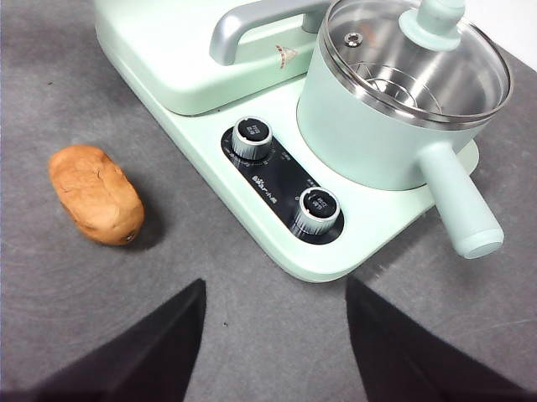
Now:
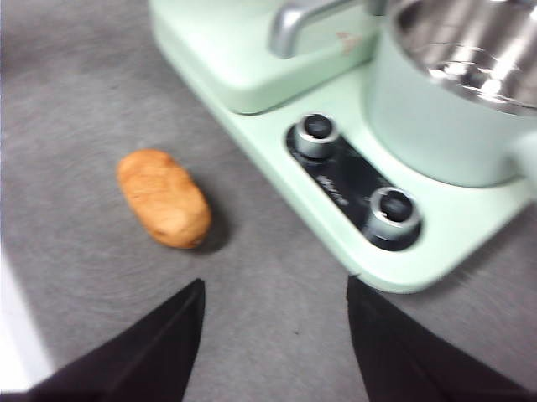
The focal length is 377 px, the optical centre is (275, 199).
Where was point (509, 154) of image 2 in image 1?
[417, 161]
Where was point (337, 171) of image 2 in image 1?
[270, 172]
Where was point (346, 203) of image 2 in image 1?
[277, 201]
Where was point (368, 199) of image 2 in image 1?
[298, 198]
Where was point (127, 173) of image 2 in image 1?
[59, 168]
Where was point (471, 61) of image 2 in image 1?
[392, 80]
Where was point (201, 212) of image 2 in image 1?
[135, 208]
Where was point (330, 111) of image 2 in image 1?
[266, 117]
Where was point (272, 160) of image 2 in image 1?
[208, 159]
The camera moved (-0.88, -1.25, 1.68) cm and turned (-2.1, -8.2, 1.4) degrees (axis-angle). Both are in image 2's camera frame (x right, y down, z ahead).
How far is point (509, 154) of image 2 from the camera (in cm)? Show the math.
Same point in image 1: (417, 161)
Lens distortion: small
Without the rotation = (417, 161) rotated by (2.1, 8.2, -1.4) degrees = (482, 139)
Shift in x = 482 - 509 = -27 px
Pixels from centre = 482 - 275 = 207 px
Depth = (focal length * move right - pixels from centre * move ahead) / shift = (377 * (-0.88) - 207 * 1.68) / (-27) = (-331.76 - 347.76) / (-27) = -679.52 / (-27) = 25.2 cm
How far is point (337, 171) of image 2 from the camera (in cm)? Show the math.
Same point in image 1: (270, 172)
Lens distortion: small
Without the rotation = (270, 172) rotated by (2.1, 8.2, -1.4) degrees = (323, 157)
Shift in x = 323 - 337 = -14 px
Pixels from centre = 323 - 275 = 48 px
Depth = (focal length * move right - pixels from centre * move ahead) / shift = (377 * (-0.88) - 48 * 1.68) / (-14) = (-331.76 - 80.64) / (-14) = -412.4 / (-14) = 29.5 cm
